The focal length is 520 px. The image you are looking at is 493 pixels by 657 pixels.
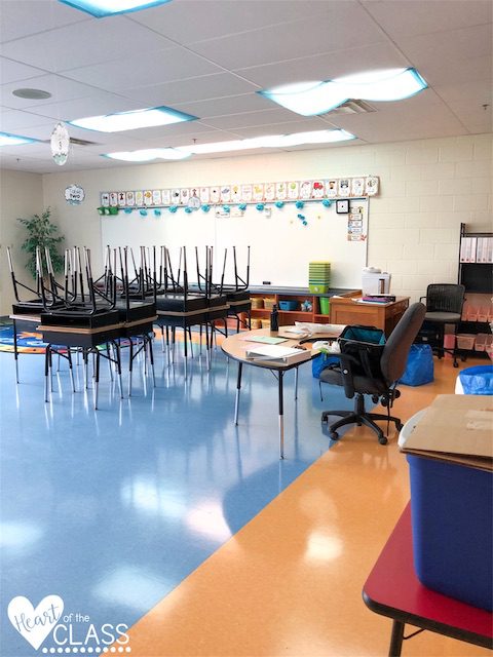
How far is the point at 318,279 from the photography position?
24.0ft

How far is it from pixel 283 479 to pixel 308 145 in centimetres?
532

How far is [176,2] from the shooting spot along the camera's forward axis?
2820 millimetres

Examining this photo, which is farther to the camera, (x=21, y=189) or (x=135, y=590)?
(x=21, y=189)

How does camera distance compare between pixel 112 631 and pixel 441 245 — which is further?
pixel 441 245

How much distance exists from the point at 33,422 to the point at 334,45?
3605 mm

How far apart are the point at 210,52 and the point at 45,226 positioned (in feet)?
24.6

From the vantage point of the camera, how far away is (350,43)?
341 centimetres

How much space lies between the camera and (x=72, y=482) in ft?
10.4

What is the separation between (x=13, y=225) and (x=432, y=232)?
7.55 meters

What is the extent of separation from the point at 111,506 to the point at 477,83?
431cm

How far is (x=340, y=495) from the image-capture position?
118 inches

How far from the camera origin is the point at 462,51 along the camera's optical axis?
3.61m

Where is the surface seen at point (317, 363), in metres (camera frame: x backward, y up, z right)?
(-5.59, -0.38, 0.77)

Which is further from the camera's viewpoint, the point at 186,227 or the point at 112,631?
the point at 186,227

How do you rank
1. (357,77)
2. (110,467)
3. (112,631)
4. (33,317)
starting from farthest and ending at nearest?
1. (33,317)
2. (357,77)
3. (110,467)
4. (112,631)

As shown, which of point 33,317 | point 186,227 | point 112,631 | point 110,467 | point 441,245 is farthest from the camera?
point 186,227

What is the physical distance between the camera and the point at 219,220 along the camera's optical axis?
8.48 meters

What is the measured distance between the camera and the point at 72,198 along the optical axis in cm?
802

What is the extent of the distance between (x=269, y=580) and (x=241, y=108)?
435 centimetres

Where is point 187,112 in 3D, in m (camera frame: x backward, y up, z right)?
(-5.27, 2.20, -0.60)

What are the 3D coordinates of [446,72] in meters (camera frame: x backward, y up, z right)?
(-4.04, 1.99, 1.55)

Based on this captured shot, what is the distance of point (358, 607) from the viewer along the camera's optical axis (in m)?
2.05
